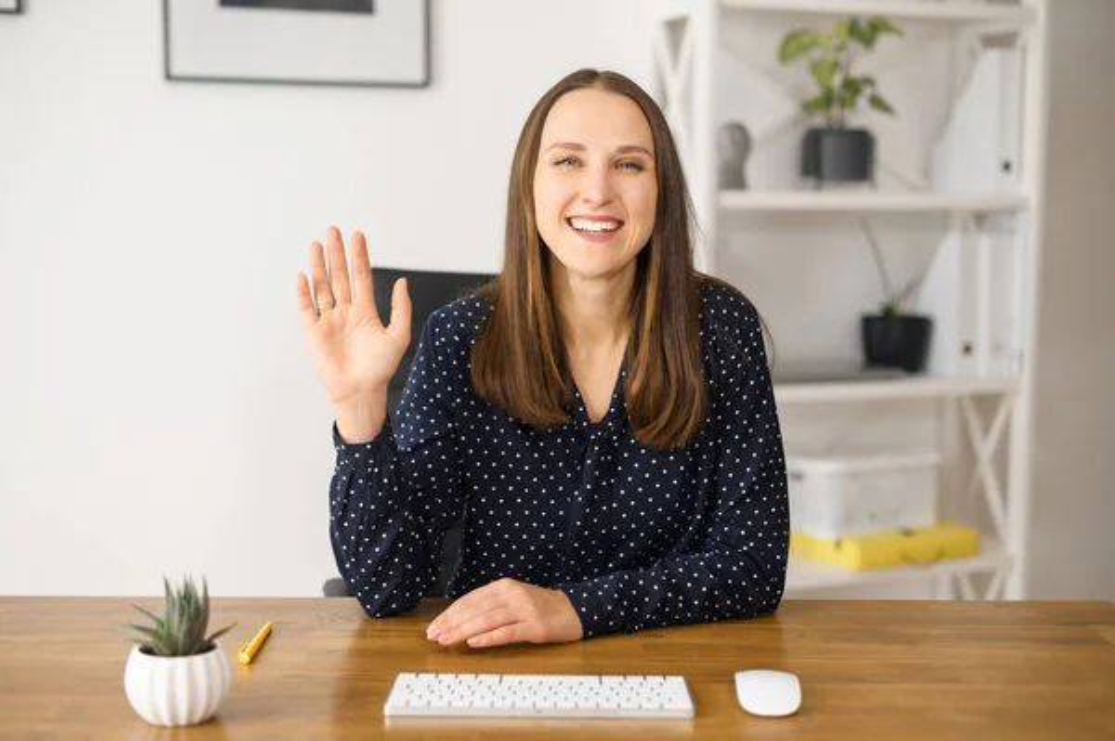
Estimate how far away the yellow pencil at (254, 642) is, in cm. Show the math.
Edges: (272, 622), (239, 664)
Physical span across the view ≈ 5.4 cm
Span in the image = sqrt((272 - 239)^2 + (664 - 622)^2) = 53 px
Focal length ≈ 1360 px
Depth = focal length * physical span / span in the image = 1360 * 5.4 / 53 = 138.6 cm
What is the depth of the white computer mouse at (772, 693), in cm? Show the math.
Edges: (735, 693), (802, 693)
Physical span across the view ≈ 5.9 cm
Span in the image = 802 - 735 = 67 px
Depth = focal length * physical span / span in the image = 1360 * 5.9 / 67 = 119.8 cm
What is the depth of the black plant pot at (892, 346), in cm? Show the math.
Edges: (862, 342), (930, 342)
Physical span across the view ≈ 14.8 cm
Span in the image = 930 - 862 = 68 px
Depth = focal length * physical span / span in the image = 1360 * 14.8 / 68 = 296.0 cm
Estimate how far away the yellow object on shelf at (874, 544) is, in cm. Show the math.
Edges: (791, 553), (980, 541)
Physical span across the view ≈ 38.6 cm
Span in the image = sqrt((980 - 791)^2 + (553 - 541)^2) = 189 px
Depth = focal length * physical span / span in the image = 1360 * 38.6 / 189 = 277.8 cm
